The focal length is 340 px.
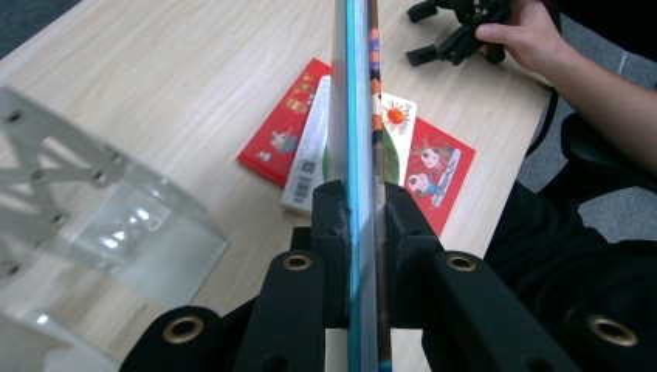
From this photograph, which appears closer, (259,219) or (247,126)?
(259,219)

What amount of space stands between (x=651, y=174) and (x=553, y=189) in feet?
0.48

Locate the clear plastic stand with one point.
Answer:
(93, 210)

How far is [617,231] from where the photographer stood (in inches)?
48.36

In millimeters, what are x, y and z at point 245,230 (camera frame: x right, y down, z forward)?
(-90, 48, 367)

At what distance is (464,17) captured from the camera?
44.7 cm

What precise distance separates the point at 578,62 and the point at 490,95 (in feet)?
0.35

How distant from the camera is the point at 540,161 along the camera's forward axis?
4.231 ft

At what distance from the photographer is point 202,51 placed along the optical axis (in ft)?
1.42

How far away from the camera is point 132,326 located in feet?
1.05

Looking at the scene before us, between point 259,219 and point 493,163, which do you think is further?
point 493,163

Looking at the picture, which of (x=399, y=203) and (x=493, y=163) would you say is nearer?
(x=399, y=203)

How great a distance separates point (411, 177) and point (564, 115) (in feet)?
4.45

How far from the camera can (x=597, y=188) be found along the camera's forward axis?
55.0 cm

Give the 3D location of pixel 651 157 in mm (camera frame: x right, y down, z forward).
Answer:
(429, -38, 444)

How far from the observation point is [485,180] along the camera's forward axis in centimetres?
43.4

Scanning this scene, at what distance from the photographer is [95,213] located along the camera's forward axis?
13.66 inches

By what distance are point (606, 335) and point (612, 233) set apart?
5.061 feet
